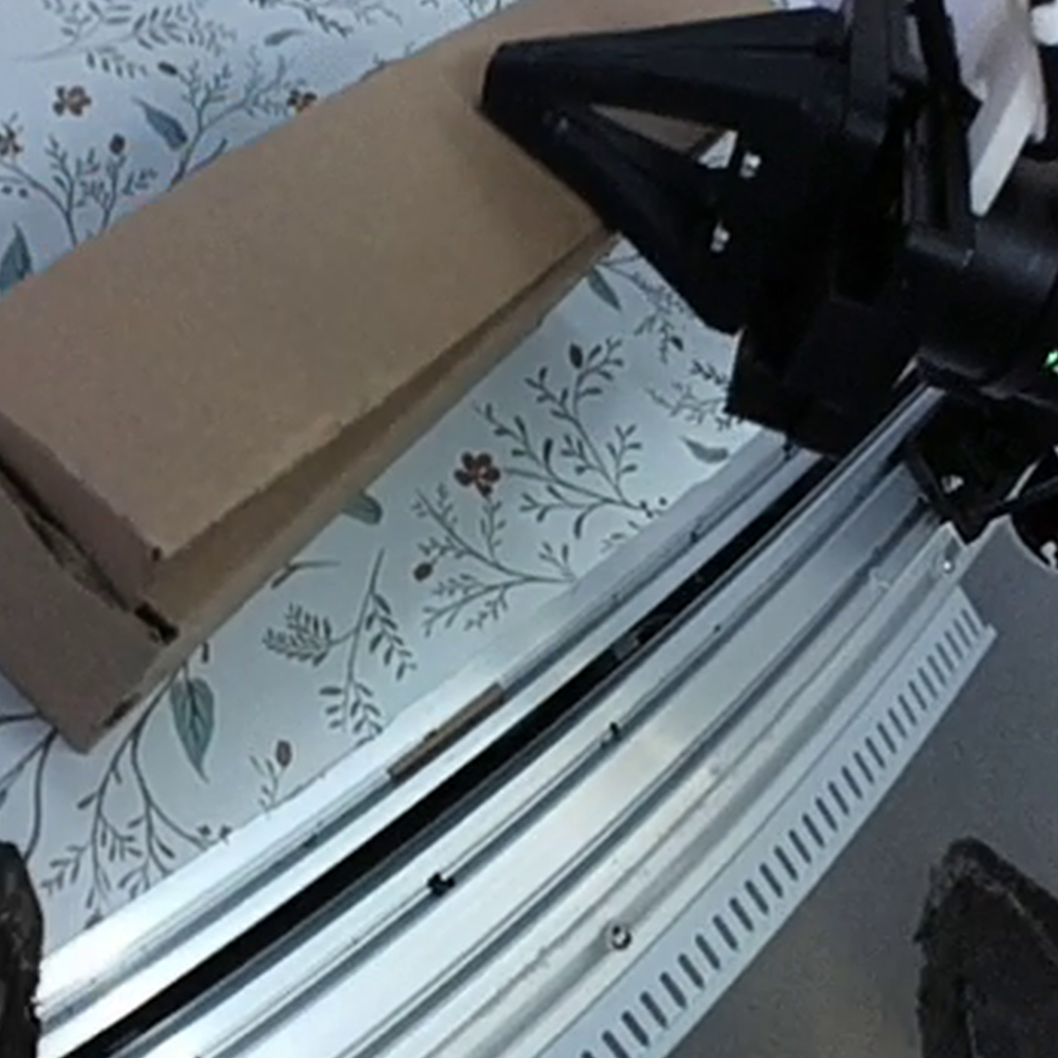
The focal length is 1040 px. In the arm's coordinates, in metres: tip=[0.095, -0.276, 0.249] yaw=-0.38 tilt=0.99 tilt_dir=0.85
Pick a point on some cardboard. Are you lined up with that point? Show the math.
Cardboard: pixel (153, 422)
Going straight down, the gripper lands at: (120, 871)
Gap right in the image: about -0.029 m (measured in the arm's xy plane; from this camera angle, the point appears right of the landing spot)
Gap up in the image: about 0.072 m
Image right, in the arm's axes = (cos(yaw), sin(yaw)) = (cos(-0.38), sin(-0.38)) = (0.929, -0.371)
Image up, in the arm's axes = (-sin(yaw), cos(yaw)) = (0.371, 0.929)
Move = gap right * image right + gap up * image up = -0.029 * (0.929, -0.371) + 0.072 * (0.371, 0.929) = (0.000, 0.078) m
Goal = tip + move = (0.095, -0.276) + (0.000, 0.078) = (0.095, -0.198) m
Length of the move = sqrt(0.000^2 + 0.078^2) = 0.078 m
Lined up (within 0.02 m)? 0.078 >= 0.02, so no
